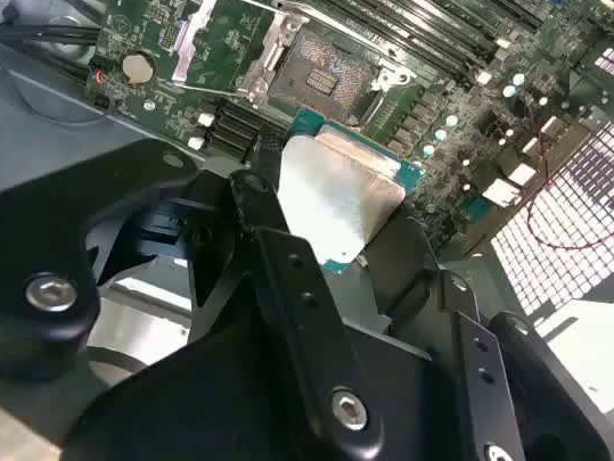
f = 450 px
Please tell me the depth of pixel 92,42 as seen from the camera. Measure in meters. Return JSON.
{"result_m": 0.300}
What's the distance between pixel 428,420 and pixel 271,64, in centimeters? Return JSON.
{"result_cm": 25.9}
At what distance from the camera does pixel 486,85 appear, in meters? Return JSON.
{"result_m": 0.303}
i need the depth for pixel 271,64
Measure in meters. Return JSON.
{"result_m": 0.290}
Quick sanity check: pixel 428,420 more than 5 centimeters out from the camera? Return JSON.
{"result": true}
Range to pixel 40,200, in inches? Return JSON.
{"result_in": 2.9}
